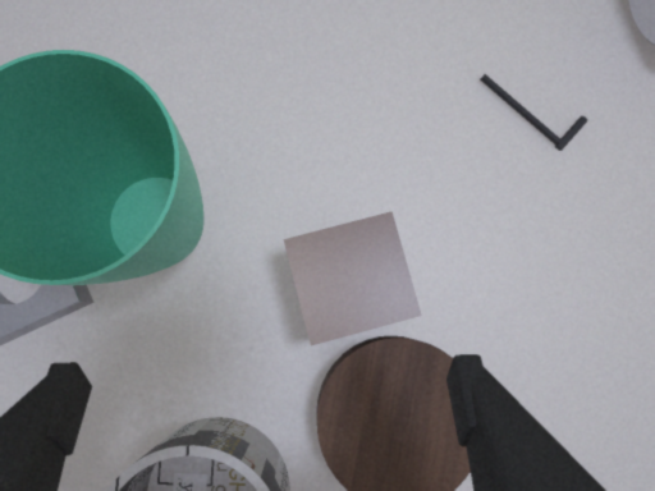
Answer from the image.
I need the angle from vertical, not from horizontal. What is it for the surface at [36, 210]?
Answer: 8°
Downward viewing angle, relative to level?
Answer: 83°
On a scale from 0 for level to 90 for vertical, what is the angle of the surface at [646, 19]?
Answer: 90°
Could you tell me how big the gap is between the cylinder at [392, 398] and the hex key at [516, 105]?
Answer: 4 inches
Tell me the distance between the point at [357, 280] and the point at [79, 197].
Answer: 4 inches
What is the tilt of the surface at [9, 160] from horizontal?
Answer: 84°
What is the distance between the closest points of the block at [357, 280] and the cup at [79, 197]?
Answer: 1 inch
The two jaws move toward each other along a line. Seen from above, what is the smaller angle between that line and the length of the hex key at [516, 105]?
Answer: 44°
